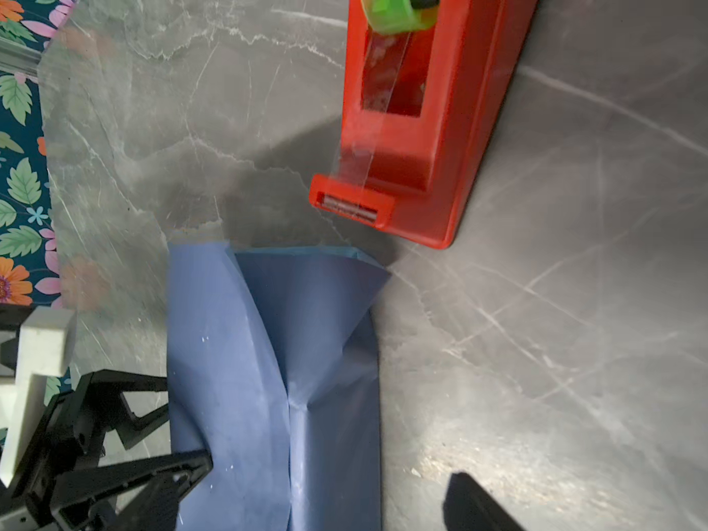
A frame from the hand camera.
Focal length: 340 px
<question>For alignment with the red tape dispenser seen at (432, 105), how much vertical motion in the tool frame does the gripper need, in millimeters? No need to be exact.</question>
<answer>Up: 89 mm.</answer>
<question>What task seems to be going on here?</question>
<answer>Something seems to be getting wrapped in blue paper and taped.</answer>
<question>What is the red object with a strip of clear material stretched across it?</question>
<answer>It is a tape dispenser.</answer>
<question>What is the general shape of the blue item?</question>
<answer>Roughly rectangular</answer>
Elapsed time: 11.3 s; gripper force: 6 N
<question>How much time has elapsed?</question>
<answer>The elapsed time is 11.3 s.</answer>
